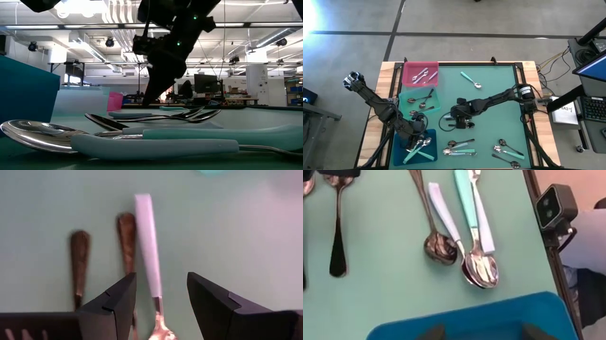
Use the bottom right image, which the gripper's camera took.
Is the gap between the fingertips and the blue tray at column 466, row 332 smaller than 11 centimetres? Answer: no
